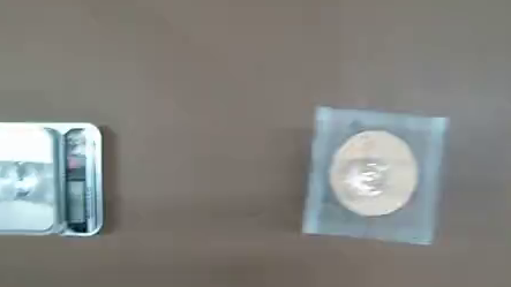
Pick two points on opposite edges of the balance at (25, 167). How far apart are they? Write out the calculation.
Actual size ≈ 14.7 cm
Edges: (25, 122), (25, 234)
Size in pixels = 234 - 122 = 112 px
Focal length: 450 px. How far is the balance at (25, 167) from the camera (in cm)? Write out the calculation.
Depth = focal length · actual size / size in pixels = 450 · 14.7 / 112 = 59.1 cm
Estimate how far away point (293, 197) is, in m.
0.572
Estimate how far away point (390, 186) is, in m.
0.431
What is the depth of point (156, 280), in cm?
60.5
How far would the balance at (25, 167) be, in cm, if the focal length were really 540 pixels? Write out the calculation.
Depth = focal length · actual size / size in pixels = 540 · 14.7 / 112 = 70.9 cm
